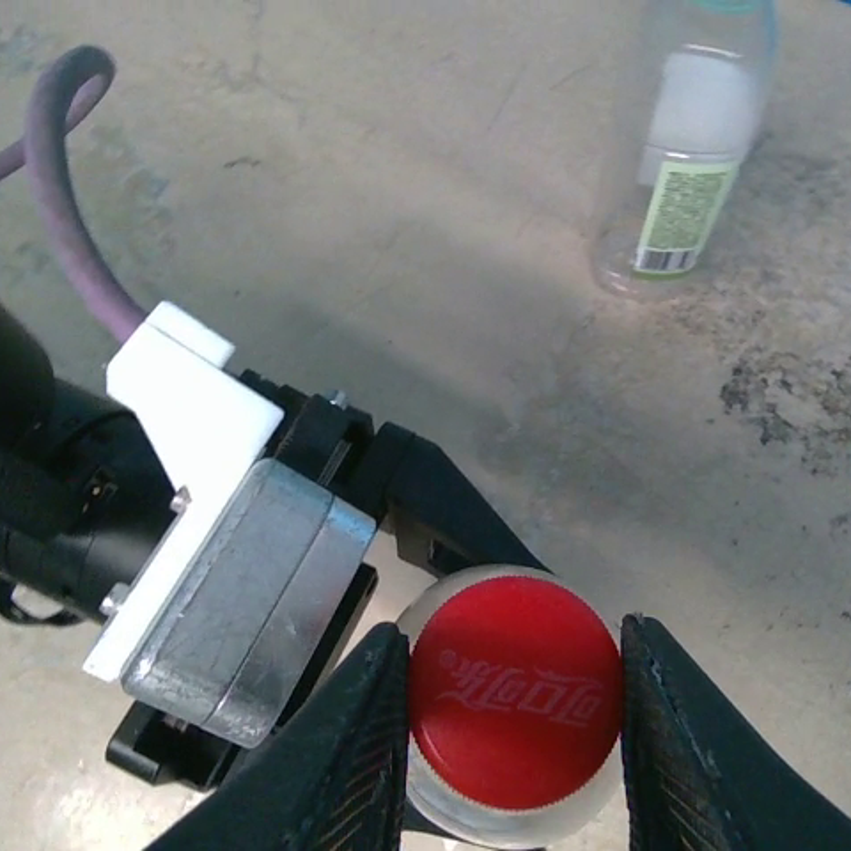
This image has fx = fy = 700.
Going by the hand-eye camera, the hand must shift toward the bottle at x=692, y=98 up.
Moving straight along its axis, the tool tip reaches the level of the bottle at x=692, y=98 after 228 mm.
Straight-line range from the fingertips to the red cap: 3 mm.
